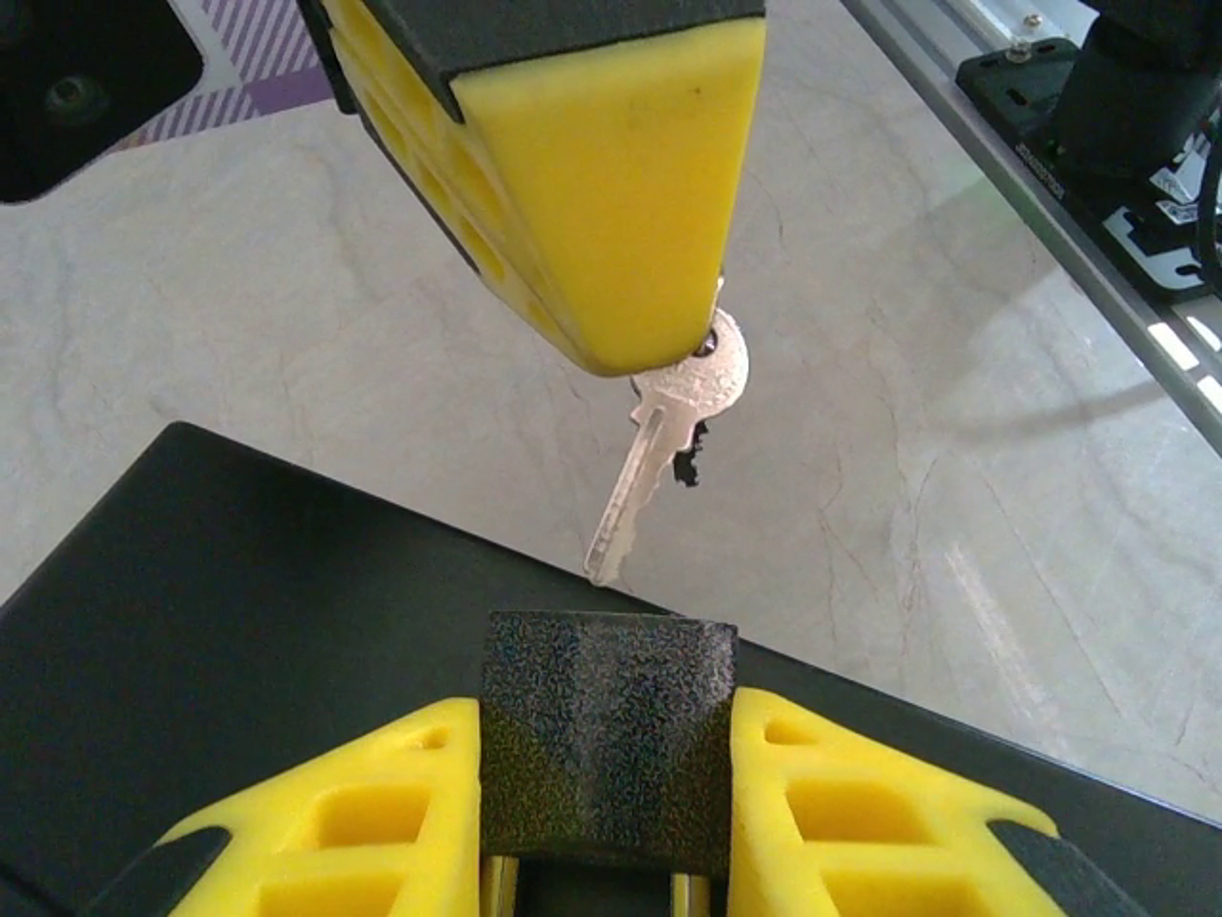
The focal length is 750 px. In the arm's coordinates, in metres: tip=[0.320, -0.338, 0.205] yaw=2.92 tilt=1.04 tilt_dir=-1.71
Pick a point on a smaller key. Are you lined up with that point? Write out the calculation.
Smaller key: pixel (684, 392)
Spot straight below the gripper: (606, 744)
Offset right in the picture ≈ 0.014 m
Offset up in the picture ≈ 0.039 m
Picture right, in the arm's axes = (cos(yaw), sin(yaw)) = (cos(2.92), sin(2.92)) = (-0.976, 0.220)
Picture up, in the arm's axes = (-sin(yaw), cos(yaw)) = (-0.220, -0.976)
Move = offset right * picture right + offset up * picture up = 0.014 * (-0.976, 0.220) + 0.039 * (-0.220, -0.976) = (-0.022, -0.035) m
New position = tip + move = (0.320, -0.338) + (-0.022, -0.035) = (0.298, -0.373) m
Length of the move = sqrt((-0.022)^2 + (-0.035)^2) = 0.041 m
Lined up (within 0.02 m)? 0.041 >= 0.02, so no
